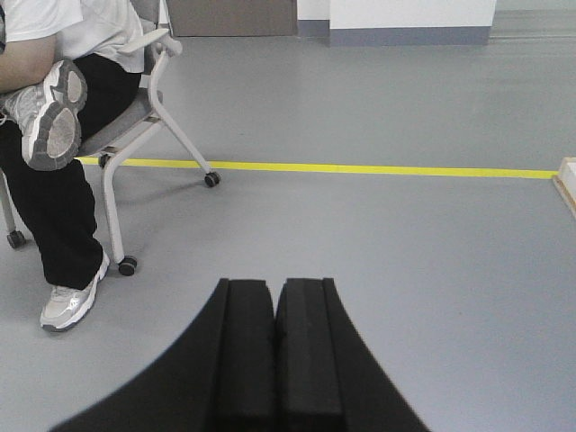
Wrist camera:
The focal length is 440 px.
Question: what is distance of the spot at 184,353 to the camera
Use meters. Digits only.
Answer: 0.093

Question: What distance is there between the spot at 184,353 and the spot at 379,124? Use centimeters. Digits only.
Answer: 206.0

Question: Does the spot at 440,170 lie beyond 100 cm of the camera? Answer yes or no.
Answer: Yes

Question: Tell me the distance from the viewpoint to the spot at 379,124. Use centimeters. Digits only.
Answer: 206.2

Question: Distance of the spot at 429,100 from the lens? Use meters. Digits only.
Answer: 2.226

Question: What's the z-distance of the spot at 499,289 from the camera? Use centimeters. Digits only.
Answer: 123.1

